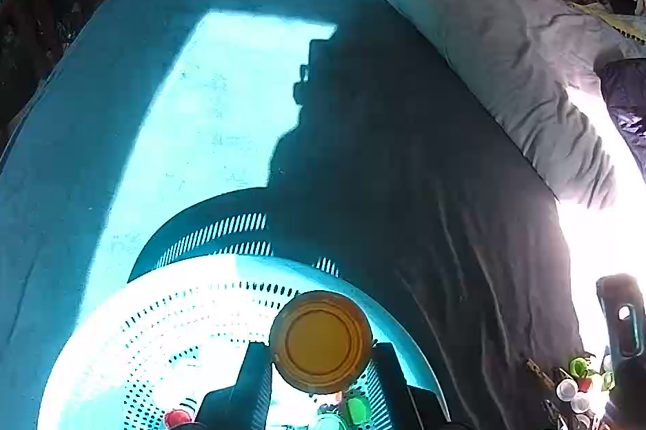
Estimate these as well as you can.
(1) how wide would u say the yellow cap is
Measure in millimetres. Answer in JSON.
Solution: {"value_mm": 28}
